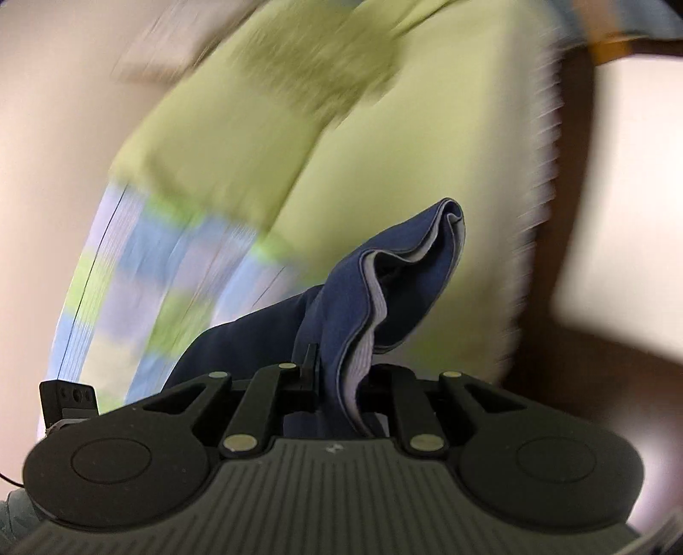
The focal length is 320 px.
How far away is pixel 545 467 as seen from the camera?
47mm

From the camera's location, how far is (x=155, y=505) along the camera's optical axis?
0.04m

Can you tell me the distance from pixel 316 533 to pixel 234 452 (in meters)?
0.03

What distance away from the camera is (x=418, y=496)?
4.7 cm

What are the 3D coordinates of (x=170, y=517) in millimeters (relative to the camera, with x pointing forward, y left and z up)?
(38, 30, -40)

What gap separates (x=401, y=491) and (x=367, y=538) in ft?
0.04

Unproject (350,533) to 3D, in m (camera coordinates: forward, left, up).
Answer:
(0.039, -0.001, -0.040)

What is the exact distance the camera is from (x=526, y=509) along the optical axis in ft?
0.12

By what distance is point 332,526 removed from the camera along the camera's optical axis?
0.04m

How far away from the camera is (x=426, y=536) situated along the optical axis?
3.8 centimetres

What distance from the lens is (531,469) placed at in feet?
0.15

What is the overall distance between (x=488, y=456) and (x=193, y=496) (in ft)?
0.19

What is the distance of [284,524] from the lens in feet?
0.13

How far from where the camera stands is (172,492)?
0.04m

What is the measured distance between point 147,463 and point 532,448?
8.1 centimetres

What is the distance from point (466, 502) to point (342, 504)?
0.02 meters

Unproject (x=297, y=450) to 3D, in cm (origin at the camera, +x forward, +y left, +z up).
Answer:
(5.8, 0.9, -3.3)
